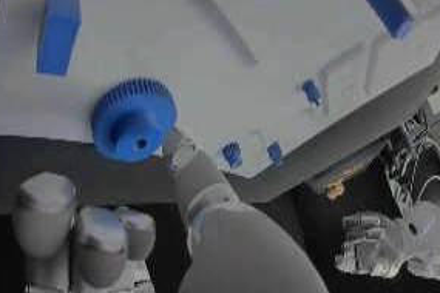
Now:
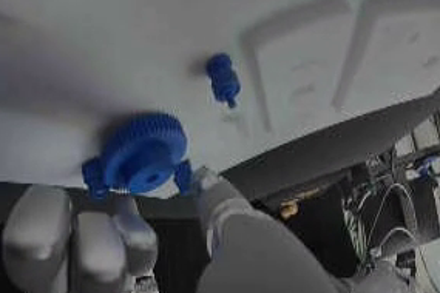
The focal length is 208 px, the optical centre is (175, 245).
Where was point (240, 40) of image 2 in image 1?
[319, 73]
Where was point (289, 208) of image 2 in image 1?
[336, 189]
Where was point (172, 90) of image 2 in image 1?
[285, 99]
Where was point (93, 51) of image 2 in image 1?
[264, 83]
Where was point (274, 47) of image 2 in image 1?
[334, 74]
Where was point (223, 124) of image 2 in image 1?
[302, 115]
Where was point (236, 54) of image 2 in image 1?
[316, 79]
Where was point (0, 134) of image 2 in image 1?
[200, 122]
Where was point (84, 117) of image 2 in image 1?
[242, 115]
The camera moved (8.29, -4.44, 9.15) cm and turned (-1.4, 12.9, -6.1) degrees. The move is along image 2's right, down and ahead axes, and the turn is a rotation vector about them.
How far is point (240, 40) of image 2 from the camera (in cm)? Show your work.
Same point in image 1: (319, 73)
Lens distortion: too large to triangulate
Depth by eye ≈ 7.5 cm
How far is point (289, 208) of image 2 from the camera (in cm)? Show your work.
Same point in image 1: (336, 189)
Lens distortion: too large to triangulate
Depth by eye ≈ 179.3 cm
